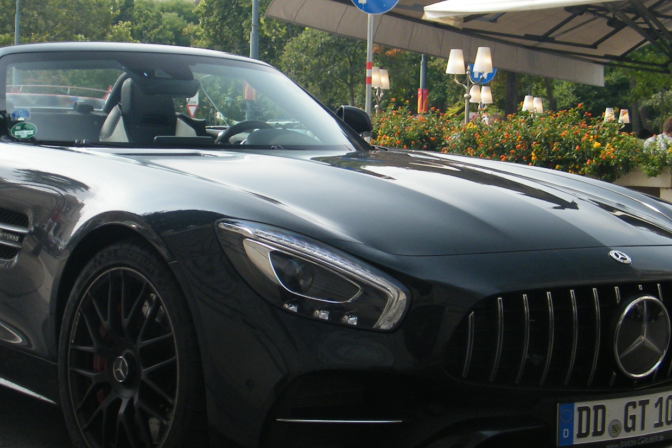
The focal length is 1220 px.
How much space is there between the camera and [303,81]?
48.9m

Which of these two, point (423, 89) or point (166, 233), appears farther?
point (423, 89)

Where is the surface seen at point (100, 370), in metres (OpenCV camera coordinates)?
(-0.68, 0.42, 3.51)

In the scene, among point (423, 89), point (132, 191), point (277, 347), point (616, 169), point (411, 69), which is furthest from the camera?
point (411, 69)

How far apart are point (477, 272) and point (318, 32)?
47.0 m

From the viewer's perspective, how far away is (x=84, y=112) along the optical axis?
4453 mm

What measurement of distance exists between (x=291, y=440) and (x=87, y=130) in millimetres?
1807

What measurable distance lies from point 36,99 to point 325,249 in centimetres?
186

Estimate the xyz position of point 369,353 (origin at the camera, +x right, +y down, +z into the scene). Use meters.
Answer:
(0.08, 0.32, 2.98)

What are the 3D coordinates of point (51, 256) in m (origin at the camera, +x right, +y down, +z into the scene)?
(-0.87, 0.10, 3.71)

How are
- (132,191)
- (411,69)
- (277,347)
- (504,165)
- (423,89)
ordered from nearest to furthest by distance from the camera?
(277,347) < (132,191) < (504,165) < (423,89) < (411,69)

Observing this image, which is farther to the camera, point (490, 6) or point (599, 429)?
point (490, 6)

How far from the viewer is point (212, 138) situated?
14.8 feet

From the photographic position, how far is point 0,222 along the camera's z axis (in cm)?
399

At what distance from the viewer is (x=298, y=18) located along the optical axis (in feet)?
71.5

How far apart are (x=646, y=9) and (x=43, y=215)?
49.7ft

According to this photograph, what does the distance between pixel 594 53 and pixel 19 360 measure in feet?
83.3

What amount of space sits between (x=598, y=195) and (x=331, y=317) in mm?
1433

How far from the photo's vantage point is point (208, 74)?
4800 millimetres

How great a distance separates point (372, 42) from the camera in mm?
12692

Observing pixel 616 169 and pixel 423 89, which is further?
pixel 423 89

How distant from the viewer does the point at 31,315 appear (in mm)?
3804

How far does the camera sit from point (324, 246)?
3114 mm
